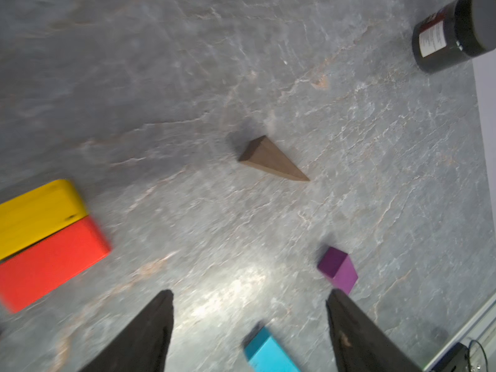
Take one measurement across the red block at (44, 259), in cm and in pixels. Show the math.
True size: about 3.0 cm
Edges: (35, 244), (59, 285)
Apparent size = sqrt((59 - 35)^2 + (285 - 244)^2) = 48 px
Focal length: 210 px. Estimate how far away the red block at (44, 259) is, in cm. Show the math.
Depth = focal length * true size / apparent size = 210 * 3.0 / 48 = 13.1 cm
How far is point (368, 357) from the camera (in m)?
0.064
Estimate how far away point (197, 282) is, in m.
0.187
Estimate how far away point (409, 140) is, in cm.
27.8
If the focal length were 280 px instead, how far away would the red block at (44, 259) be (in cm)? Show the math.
Depth = focal length * true size / apparent size = 280 * 3.0 / 48 = 17.5 cm
